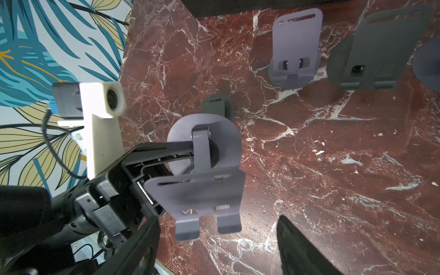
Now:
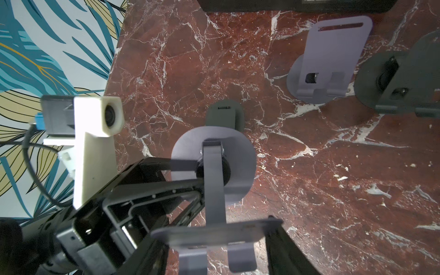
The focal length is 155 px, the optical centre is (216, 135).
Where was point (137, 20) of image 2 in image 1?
[139, 32]
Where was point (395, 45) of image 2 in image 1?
[359, 28]
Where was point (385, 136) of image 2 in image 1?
[355, 111]
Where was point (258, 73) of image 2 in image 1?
[244, 67]
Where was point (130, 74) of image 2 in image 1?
[135, 80]
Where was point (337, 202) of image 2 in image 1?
[316, 174]
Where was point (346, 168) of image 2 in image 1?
[323, 143]
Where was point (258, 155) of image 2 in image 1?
[246, 139]
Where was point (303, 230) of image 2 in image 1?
[288, 201]
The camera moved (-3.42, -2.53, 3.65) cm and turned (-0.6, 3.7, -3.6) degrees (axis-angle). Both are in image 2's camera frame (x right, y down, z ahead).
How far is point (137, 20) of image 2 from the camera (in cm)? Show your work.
Match in image 1: (139, 32)
Lens distortion: small, but non-square pixels can throw off triangulation
Estimated depth ≈ 45.9 cm
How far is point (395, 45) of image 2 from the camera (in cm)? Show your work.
Match in image 1: (359, 28)
Lens distortion: small, but non-square pixels can throw off triangulation
Estimated depth ≈ 22.1 cm
